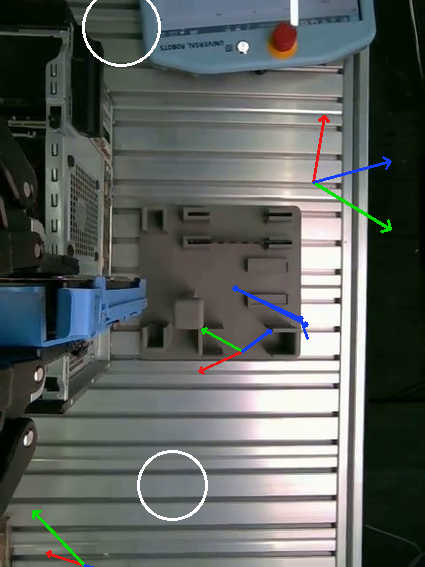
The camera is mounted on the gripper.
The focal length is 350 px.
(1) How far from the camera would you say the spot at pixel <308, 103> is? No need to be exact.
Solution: Roughly 19 inches
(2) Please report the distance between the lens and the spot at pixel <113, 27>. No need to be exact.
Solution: Roughly 18 inches
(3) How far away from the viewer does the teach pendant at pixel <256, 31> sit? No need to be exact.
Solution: Roughly 17 inches
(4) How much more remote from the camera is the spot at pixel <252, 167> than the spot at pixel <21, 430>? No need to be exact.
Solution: Roughly 15 inches
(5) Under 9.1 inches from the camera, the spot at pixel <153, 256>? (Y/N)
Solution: N
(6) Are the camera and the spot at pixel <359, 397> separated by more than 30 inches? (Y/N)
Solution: N
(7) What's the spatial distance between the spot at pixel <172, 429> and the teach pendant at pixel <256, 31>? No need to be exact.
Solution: Roughly 21 inches
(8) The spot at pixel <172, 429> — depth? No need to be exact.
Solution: Roughly 19 inches
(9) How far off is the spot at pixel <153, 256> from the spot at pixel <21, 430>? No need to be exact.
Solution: Roughly 15 inches
